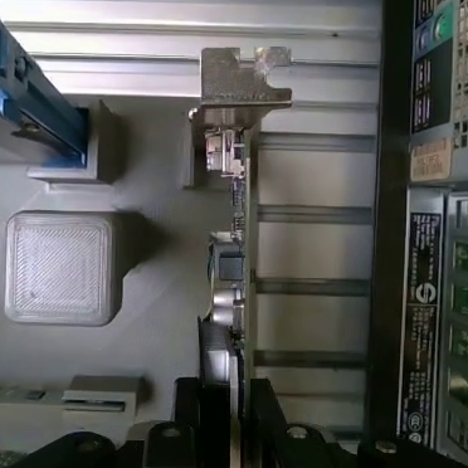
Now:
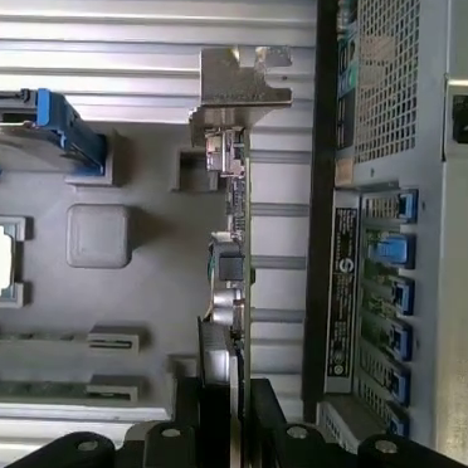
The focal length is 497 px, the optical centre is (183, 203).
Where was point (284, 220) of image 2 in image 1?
[336, 230]
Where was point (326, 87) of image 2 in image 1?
[394, 48]
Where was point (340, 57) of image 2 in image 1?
[416, 3]
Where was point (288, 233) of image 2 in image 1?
[344, 247]
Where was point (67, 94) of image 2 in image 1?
[38, 58]
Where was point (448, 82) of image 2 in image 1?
out of view
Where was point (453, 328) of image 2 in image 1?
out of view
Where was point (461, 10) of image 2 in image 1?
out of view
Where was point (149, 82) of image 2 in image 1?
[150, 41]
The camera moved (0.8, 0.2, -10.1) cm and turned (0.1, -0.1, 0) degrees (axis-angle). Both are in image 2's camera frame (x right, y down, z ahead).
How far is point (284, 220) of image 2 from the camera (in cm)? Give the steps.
Match in image 1: (336, 230)
Lens distortion: small
Corrected for the turn = (336, 230) rotated by (-0.1, 0.1, 0) degrees = (337, 231)
Parallax in x = 337 - 284 = 53 px
Pixels from centre = 337 - 183 = 154 px
Depth = (focal length * move right - pixels from centre * move ahead) / parallax = (497 * 0.8 - 154 * (-10.1)) / 53 = (397.6 - (-1555.4)) / 53 = 1953 / 53 = 36.8 cm
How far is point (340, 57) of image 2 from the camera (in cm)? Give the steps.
Match in image 1: (416, 3)
Lens distortion: small
Corrected for the turn = (416, 3) rotated by (-0.1, 0.1, 0) degrees = (417, 4)
Parallax in x = 417 - 340 = 77 px
Pixels from centre = 417 - 183 = 234 px
Depth = (focal length * move right - pixels from centre * move ahead) / parallax = (497 * 0.8 - 234 * (-10.1)) / 77 = (397.6 - (-2363.4)) / 77 = 2761 / 77 = 35.9 cm
